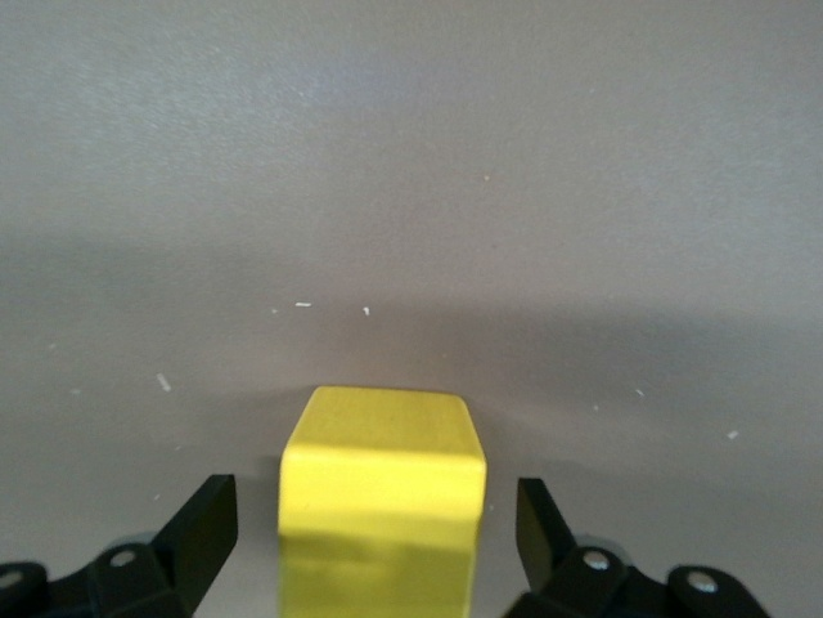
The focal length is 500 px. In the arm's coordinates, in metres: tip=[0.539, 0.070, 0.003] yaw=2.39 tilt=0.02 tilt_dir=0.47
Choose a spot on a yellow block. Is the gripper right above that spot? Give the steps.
Yellow block: pixel (383, 466)
Where the gripper would land: (381, 492)
Gap right in the picture ≈ 0.004 m
Gap up in the picture ≈ 0.027 m
Picture right, in the arm's axes = (cos(yaw), sin(yaw)) = (cos(2.39), sin(2.39)) = (-0.731, 0.683)
Picture up, in the arm's axes = (-sin(yaw), cos(yaw)) = (-0.683, -0.731)
Move = gap right × picture right + gap up × picture up = 0.004 × (-0.731, 0.683) + 0.027 × (-0.683, -0.731) = (-0.021, -0.017) m
Goal = tip + move = (0.539, 0.070) + (-0.021, -0.017) = (0.518, 0.053) m
Length of the move = √((-0.021)² + (-0.017)²) = 0.027 m
Lined up (within 0.02 m)? 0.027 ≥ 0.02, so no
